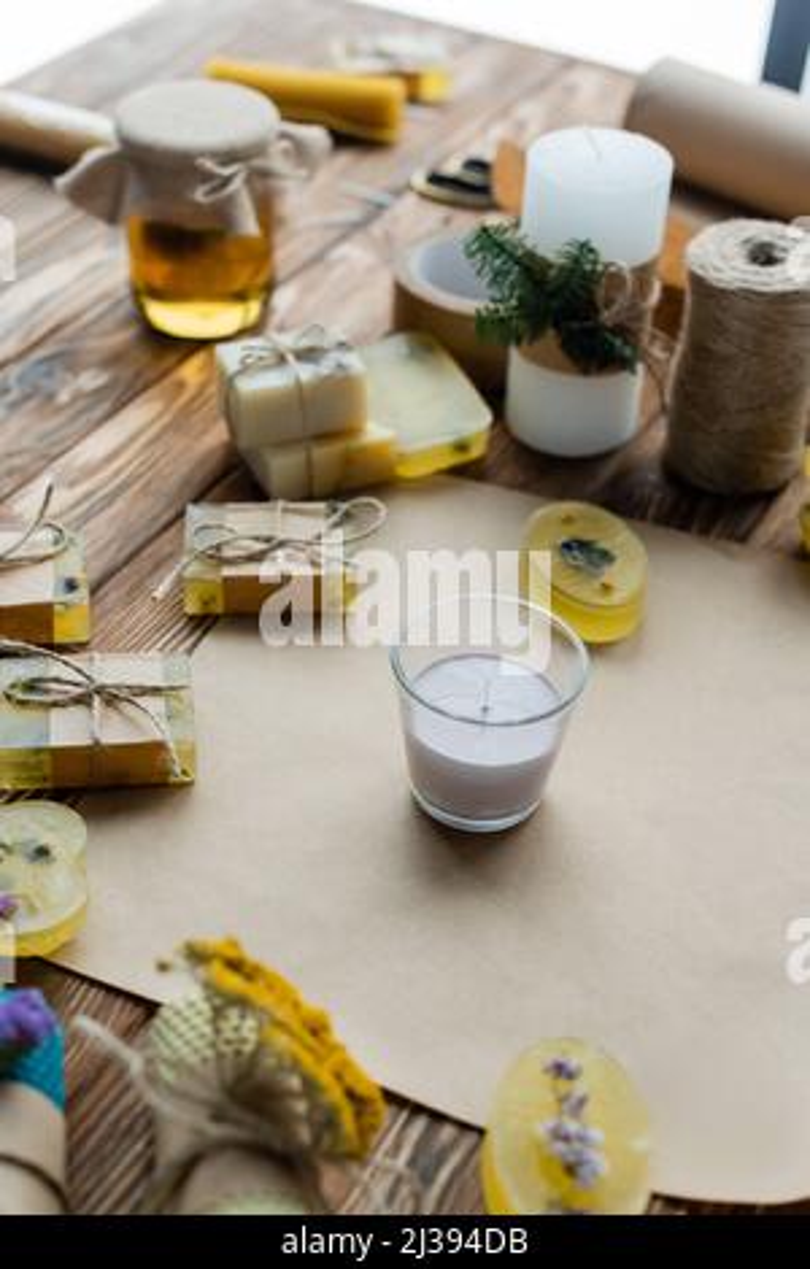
Input: Planning a pinch grasp on the clear glass votive holder: how wide is it, in mm? A rough figure will do. Number only.
Output: 64
Input: Can you estimate how wide the greenery sprig actually is, in mm? A rough figure will do. Number only.
Output: 55
Input: Quick question, how long is the white pillar candle located at [622, 233], in mm? A rough figure will do. Number only.
Output: 141
Input: what is distance of the white pillar candle located at [622, 233] to the camera
Report lengths in mm. A rough figure will do. Number only.
Output: 1109
Input: Quick one: depth of the jar of honey located at [198, 201], in mm? A rough figure will do. Number only.
Output: 1144
